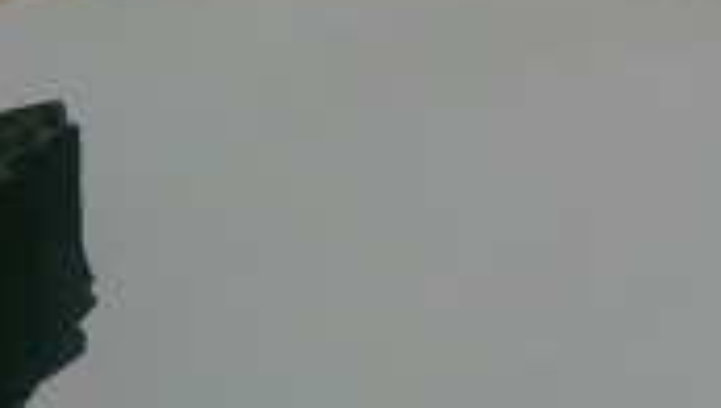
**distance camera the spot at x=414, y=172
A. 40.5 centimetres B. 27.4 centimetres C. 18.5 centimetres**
B

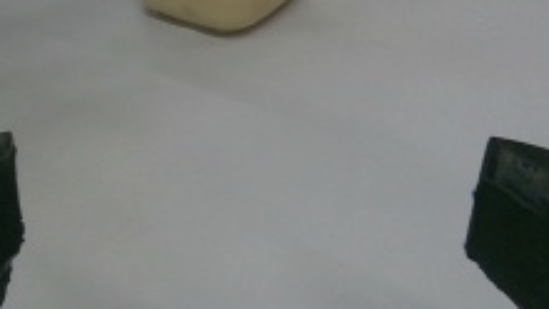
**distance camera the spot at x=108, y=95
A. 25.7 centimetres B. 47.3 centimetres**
A

